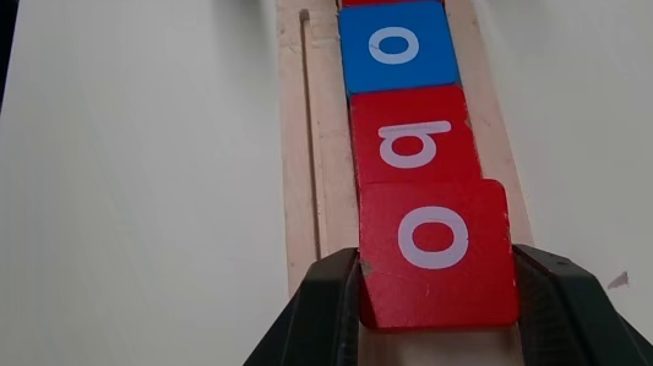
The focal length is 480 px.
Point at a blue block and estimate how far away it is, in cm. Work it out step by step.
Pixel: (396, 45)
Edge pixels: (341, 51), (451, 40)
Apparent size = √((451 - 341)² + (51 - 40)²) = 111 px
True size ≈ 3.1 cm
Depth = focal length × true size / apparent size = 480 × 3.1 / 111 = 13.4 cm
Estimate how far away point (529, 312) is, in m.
0.086
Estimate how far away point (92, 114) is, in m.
0.142
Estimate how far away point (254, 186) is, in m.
0.132
